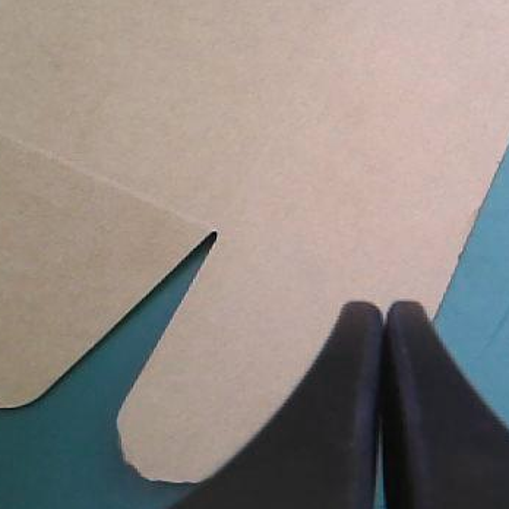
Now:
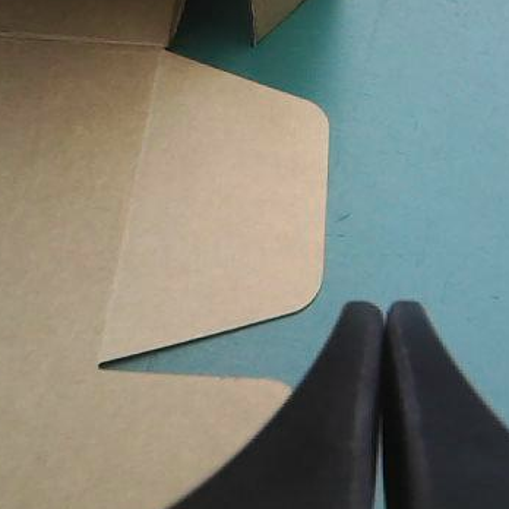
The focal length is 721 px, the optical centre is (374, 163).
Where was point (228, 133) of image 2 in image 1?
[369, 39]
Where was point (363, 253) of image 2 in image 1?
[507, 184]
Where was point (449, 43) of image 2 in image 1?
out of view
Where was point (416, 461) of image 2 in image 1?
on the gripper
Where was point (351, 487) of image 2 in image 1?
on the gripper
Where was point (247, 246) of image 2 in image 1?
[382, 163]
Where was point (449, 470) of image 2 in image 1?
on the gripper
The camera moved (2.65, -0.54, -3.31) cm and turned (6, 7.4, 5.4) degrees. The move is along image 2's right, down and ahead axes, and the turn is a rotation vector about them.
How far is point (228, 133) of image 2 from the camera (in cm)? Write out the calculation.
Same point in image 1: (369, 39)
Lens distortion: small
Without the rotation = (369, 39) rotated by (-6, -7.4, -5.4) degrees = (268, 120)
Shift in x = 268 - 228 = 40 px
Pixels from centre = 268 - 374 = -106 px
Depth = (focal length × move right - pixels from centre × move ahead) / shift = (721 × 2.65 - (-106) × (-3.31)) / 40 = (1910.65 - 350.86) / 40 = 1559.79 / 40 = 39.0 cm
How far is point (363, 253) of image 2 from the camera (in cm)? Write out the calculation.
Same point in image 1: (507, 184)
Lens distortion: small
Without the rotation = (507, 184) rotated by (-6, -7.4, -5.4) degrees = (418, 251)
Shift in x = 418 - 363 = 55 px
Pixels from centre = 418 - 374 = 44 px
Depth = (focal length × move right - pixels from centre × move ahead) / shift = (721 × 2.65 - 44 × (-3.31)) / 55 = (1910.65 - (-145.64)) / 55 = 2056.29 / 55 = 37.4 cm
